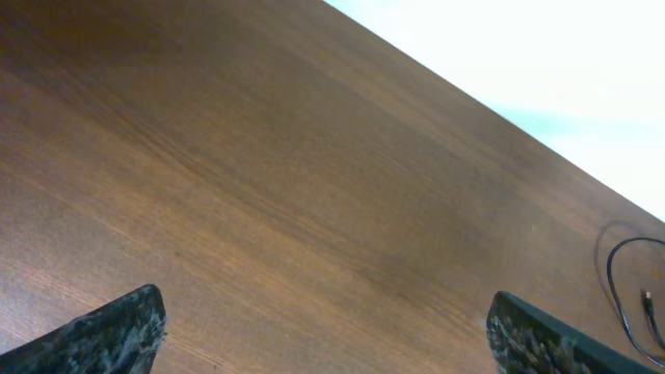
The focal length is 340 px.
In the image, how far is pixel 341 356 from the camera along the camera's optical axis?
41.3cm

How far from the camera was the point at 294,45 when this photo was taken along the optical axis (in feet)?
1.860

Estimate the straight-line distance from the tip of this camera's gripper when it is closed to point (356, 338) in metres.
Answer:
0.368

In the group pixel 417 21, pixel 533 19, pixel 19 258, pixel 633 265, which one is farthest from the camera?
pixel 633 265

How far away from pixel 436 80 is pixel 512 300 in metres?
0.621

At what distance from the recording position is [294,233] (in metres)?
0.451

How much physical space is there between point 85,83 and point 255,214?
28.0 cm

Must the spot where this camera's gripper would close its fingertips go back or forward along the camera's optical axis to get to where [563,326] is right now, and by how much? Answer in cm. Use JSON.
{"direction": "back", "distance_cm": 2.3}

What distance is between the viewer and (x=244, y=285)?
0.408 m

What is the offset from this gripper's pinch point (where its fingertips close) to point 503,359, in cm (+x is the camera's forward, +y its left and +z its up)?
(-0.6, -4.6, -1.2)

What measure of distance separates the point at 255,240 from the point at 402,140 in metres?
0.292

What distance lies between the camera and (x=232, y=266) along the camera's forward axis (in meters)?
0.412

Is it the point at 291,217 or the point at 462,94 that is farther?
the point at 462,94

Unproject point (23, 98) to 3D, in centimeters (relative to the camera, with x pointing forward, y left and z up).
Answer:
(40.7, 37.9, 10.9)

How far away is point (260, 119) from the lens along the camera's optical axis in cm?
49.6

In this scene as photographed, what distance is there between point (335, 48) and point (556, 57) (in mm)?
359

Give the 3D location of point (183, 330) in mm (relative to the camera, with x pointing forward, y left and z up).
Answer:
(372, 167, -159)

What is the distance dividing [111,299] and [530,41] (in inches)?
26.58

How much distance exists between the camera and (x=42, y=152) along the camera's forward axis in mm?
391

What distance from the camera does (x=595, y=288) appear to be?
580 mm

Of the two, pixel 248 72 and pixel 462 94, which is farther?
pixel 462 94

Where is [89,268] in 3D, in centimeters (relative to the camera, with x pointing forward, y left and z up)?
(36.5, 26.7, -8.9)

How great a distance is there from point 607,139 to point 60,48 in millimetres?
880

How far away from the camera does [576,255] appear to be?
1.949ft

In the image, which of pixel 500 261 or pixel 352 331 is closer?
pixel 352 331

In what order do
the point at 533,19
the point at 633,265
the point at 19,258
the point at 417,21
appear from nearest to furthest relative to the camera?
1. the point at 19,258
2. the point at 533,19
3. the point at 417,21
4. the point at 633,265

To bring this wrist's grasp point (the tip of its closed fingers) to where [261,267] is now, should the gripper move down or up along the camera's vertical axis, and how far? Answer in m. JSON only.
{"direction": "down", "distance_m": 0.066}
